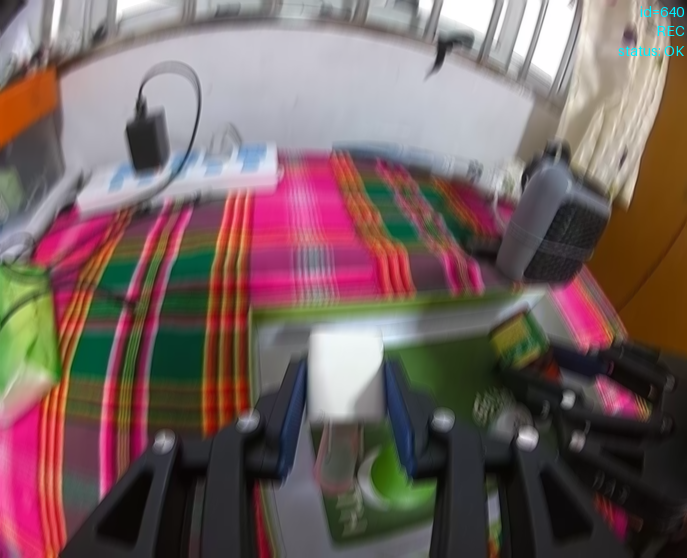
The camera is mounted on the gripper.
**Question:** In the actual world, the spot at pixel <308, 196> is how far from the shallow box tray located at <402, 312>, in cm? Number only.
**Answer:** 18

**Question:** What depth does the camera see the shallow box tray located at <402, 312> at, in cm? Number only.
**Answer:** 18

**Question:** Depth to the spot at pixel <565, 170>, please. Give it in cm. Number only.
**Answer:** 17

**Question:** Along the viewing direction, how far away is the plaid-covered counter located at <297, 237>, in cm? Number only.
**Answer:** 25

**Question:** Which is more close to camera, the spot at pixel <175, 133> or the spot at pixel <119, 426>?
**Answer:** spot at pixel <119, 426>

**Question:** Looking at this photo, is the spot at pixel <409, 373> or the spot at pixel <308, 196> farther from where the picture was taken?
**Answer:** spot at pixel <308, 196>

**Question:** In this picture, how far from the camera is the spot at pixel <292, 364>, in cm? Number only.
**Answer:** 11

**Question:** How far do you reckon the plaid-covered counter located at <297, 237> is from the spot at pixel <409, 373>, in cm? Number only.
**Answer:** 15

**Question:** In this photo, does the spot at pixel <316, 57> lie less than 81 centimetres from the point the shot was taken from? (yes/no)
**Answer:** yes

